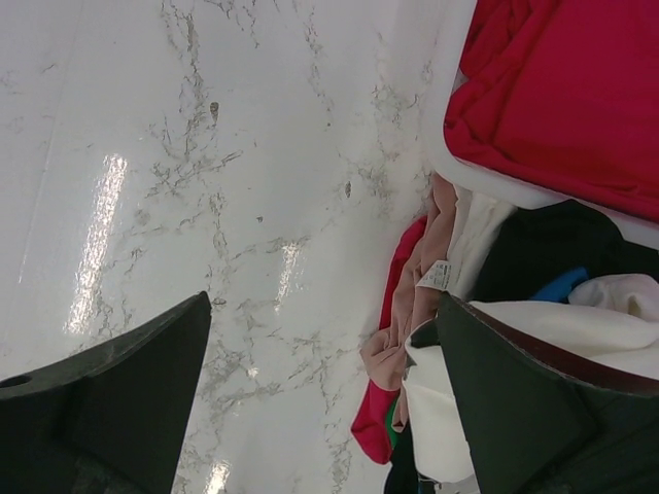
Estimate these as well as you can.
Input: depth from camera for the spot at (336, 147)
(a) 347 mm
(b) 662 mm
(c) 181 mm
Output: (a)
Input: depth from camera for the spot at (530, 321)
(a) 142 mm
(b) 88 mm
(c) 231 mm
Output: (c)
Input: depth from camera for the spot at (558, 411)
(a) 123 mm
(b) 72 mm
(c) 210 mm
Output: (b)
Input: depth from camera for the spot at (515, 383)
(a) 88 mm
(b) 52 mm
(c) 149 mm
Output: (a)
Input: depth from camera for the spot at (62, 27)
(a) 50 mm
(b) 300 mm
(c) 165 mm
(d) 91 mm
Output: (b)
